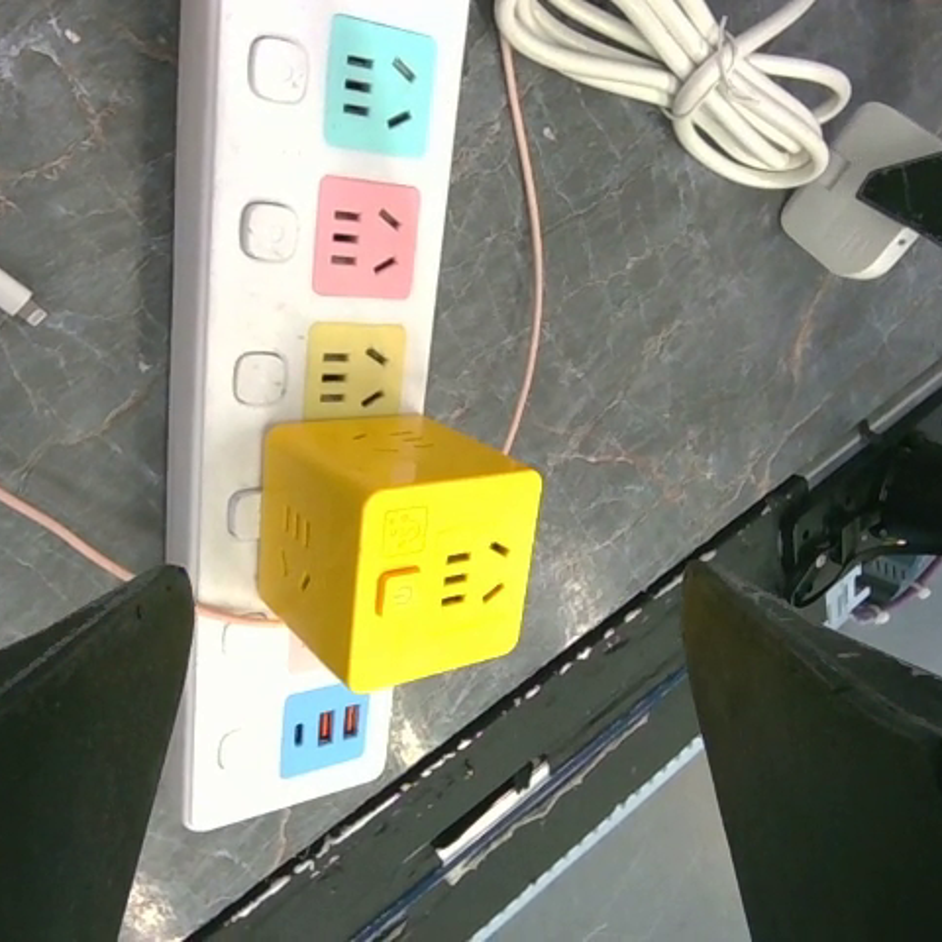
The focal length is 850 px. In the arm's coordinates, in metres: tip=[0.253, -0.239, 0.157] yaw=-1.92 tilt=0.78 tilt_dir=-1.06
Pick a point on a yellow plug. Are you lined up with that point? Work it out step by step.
Yellow plug: at (397, 505)
Where the gripper would land if it went straight down: (212, 432)
Error right in the picture ~ 0.027 m
Error up in the picture ~ -0.009 m
Picture right, in the arm's axes = (cos(yaw), sin(yaw)) = (cos(-1.92), sin(-1.92)) = (-0.342, -0.940)
Picture up, in the arm's axes = (-sin(yaw), cos(yaw)) = (0.940, -0.342)
Move = error right * picture right + error up * picture up = 0.027 * (-0.342, -0.940) + (-0.009) * (0.940, -0.342) = (-0.018, -0.022) m
Goal = tip + move = (0.253, -0.239) + (-0.018, -0.022) = (0.235, -0.261) m
Length of the move = sqrt((-0.018)**2 + (-0.022)**2) = 0.028 m
Lined up (within 0.02 m)? 0.028 >= 0.02, so no
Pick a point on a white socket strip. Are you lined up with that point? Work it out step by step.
White socket strip: at (287, 122)
Where the gripper would land if it went straight down: (212, 432)
Error right in the picture ~ 0.027 m
Error up in the picture ~ 0.083 m
Picture right, in the arm's axes = (cos(yaw), sin(yaw)) = (cos(-1.92), sin(-1.92)) = (-0.342, -0.940)
Picture up, in the arm's axes = (-sin(yaw), cos(yaw)) = (0.940, -0.342)
Move = error right * picture right + error up * picture up = 0.027 * (-0.342, -0.940) + 0.083 * (0.940, -0.342) = (0.069, -0.054) m
Goal = tip + move = (0.253, -0.239) + (0.069, -0.054) = (0.322, -0.293) m
Length of the move = sqrt(0.069**2 + (-0.054)**2) = 0.088 m
Lined up (within 0.02 m)? 0.088 >= 0.02, so no
